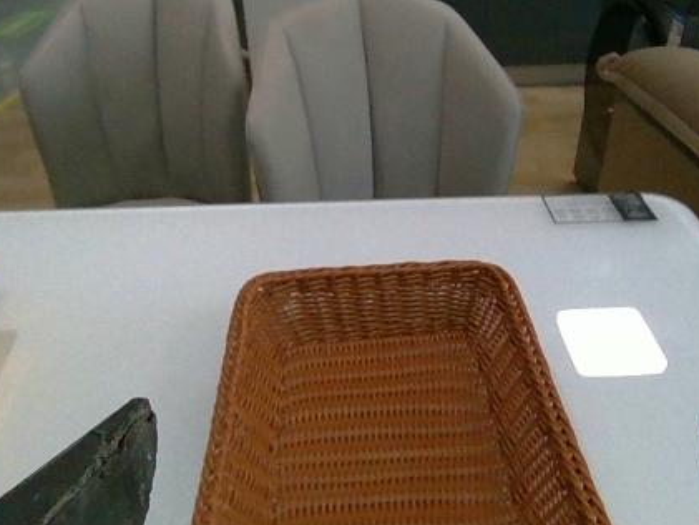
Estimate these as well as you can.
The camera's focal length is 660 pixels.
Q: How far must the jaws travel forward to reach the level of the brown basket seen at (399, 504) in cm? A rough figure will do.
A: Approx. 24 cm.
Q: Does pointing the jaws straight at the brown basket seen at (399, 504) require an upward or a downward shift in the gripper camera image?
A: Down.
